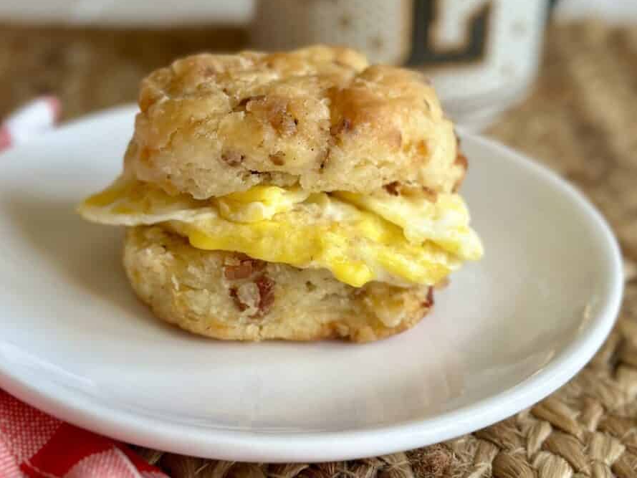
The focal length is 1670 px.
In this image, the depth of the fried egg seen at <310, 228> is roughly 0.379 metres.
The camera depth at the bottom biscuit half seen at <260, 294> is 0.384 metres.
The photo places the spot at pixel <323, 145> at a depth of 0.377 metres.
The distance from the camera to the spot at pixel <449, 239> is 0.386 metres.
The segment joining the fried egg seen at <310, 228> and the spot at pixel <449, 239> has a length of 0.033 metres.
Straight-line distance, the breakfast sandwich seen at <291, 196> to the bottom biscuit half seen at <260, 294>: 0.024 metres.
Relative to the camera, the breakfast sandwich seen at <291, 196> sits at a depth of 0.381 metres.
